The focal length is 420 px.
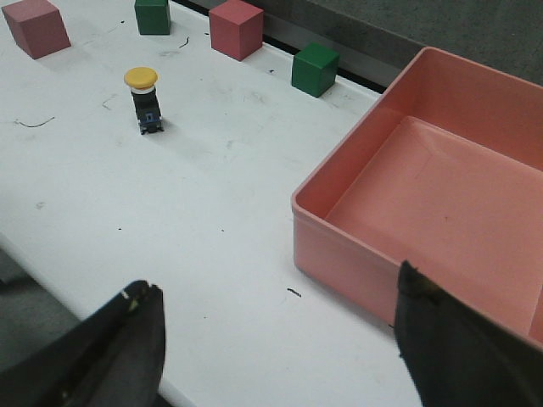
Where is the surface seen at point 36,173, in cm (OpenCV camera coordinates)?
(-27.3, -2.4, 49.4)

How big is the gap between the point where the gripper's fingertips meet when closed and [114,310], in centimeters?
4.4

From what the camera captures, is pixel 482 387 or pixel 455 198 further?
pixel 455 198

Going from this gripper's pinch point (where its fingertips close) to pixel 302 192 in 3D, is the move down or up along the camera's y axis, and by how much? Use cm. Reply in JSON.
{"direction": "up", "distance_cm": 3.3}

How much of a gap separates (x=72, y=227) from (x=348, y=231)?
0.30 metres

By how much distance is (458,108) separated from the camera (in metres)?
0.54

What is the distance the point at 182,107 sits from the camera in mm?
583

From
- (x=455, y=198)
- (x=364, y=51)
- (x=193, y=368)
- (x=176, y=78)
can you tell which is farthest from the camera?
(x=176, y=78)

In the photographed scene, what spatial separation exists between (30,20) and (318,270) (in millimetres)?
535

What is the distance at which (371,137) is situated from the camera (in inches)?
18.89

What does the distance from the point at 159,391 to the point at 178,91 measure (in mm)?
403

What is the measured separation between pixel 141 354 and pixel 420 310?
66 mm

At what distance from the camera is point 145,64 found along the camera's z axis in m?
0.64

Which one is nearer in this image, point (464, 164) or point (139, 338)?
point (139, 338)

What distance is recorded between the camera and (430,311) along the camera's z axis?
9.2 centimetres

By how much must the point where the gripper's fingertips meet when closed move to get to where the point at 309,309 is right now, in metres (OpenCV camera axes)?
(0.036, 0.079, 0.286)

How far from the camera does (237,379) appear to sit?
36.0 cm

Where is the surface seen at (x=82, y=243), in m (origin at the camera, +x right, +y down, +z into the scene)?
(-0.193, 0.052, 0.437)

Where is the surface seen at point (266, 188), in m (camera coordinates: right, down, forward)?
(-0.002, -0.006, 0.497)

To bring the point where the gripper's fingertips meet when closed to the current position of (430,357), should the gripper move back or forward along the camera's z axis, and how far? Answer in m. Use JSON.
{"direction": "back", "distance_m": 0.023}

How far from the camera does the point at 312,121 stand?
0.57 meters

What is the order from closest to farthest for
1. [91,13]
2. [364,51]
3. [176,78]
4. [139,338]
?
[139,338] → [364,51] → [176,78] → [91,13]

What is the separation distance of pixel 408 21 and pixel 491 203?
0.26 m

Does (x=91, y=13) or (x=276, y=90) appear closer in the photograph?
(x=276, y=90)

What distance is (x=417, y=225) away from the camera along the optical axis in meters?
0.47

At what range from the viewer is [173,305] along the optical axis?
0.40m

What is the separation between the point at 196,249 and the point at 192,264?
0.060ft
